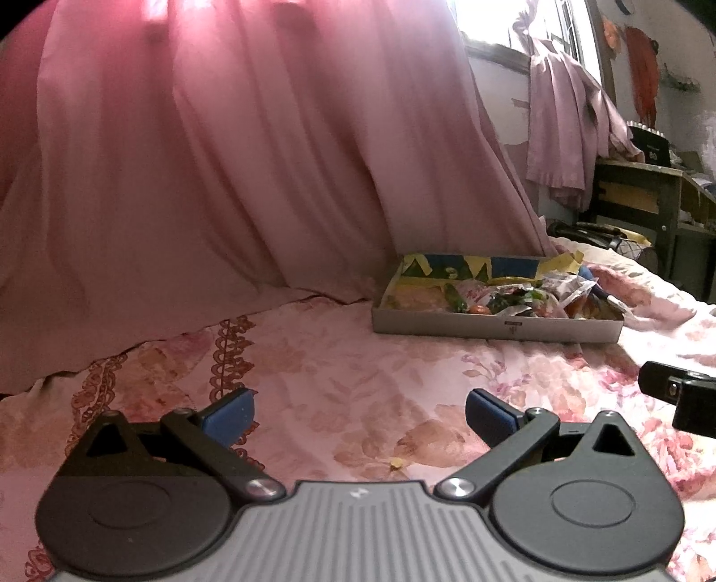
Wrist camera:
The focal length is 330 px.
Q1. Of pixel (x=366, y=451) and pixel (x=104, y=313), which is a longer way from the camera?
A1. pixel (x=104, y=313)

Q2. please estimate depth for pixel (x=285, y=288)
A2. 561 millimeters

Q3. Please tell me the depth of pixel (x=579, y=124) as seen from the camera.
A3. 679 millimeters

Q4. Work out how far pixel (x=563, y=371) is from the camera's viewpoint.
A4. 326 millimeters

Q5. Tell me whether pixel (x=256, y=81) is closer to the camera than pixel (x=538, y=383).
A5. no

